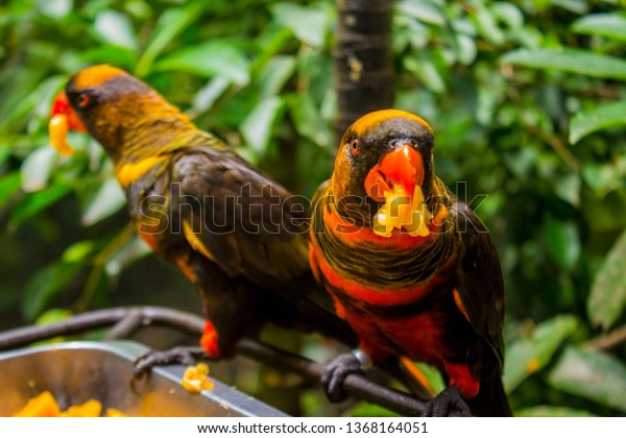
1. What's the yellow fruit piece at pixel column 403, row 213's width, in inches? Roughly is fine.
Roughly 1 inch.
2. The yellow fruit piece at pixel column 403, row 213 — depth, in inches? Roughly is fine.
The depth is 19 inches.
